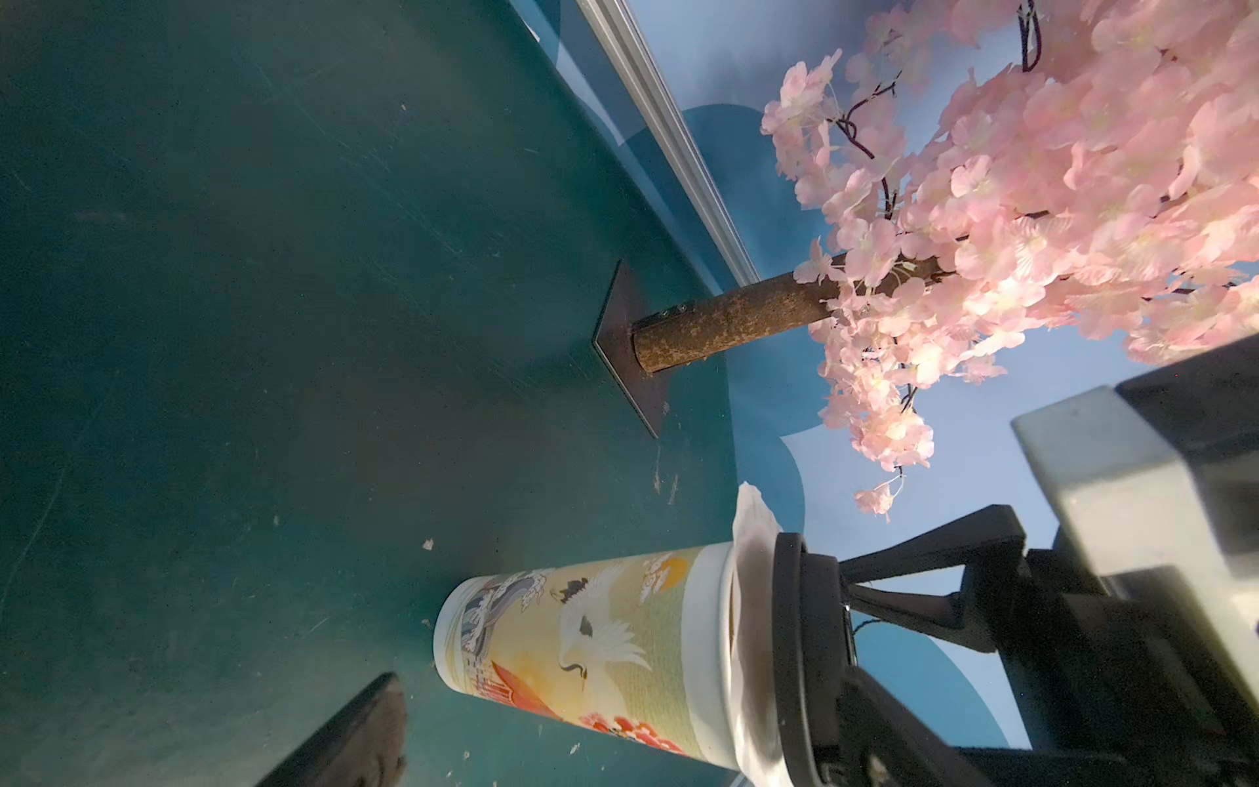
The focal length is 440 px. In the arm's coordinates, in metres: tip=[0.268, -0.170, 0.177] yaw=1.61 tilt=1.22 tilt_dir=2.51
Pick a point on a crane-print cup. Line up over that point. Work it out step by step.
Crane-print cup: at (597, 646)
Where the gripper would land: (262, 629)
Gap right in the picture ≈ 0.072 m
Gap up in the picture ≈ -0.007 m
Picture right, in the arm's axes = (cos(yaw), sin(yaw)) = (cos(1.61), sin(1.61)) = (-0.039, 0.999)
Picture up, in the arm's axes = (-sin(yaw), cos(yaw)) = (-0.999, -0.039)
Move = gap right × picture right + gap up × picture up = 0.072 × (-0.039, 0.999) + (-0.007) × (-0.999, -0.039) = (0.004, 0.072) m
Target = tip + move = (0.268, -0.170) + (0.004, 0.072) = (0.272, -0.098) m
Distance to move = √(0.004² + 0.072²) = 0.072 m
Lined up before moving (within 0.02 m)? 0.072 ≥ 0.02, so no
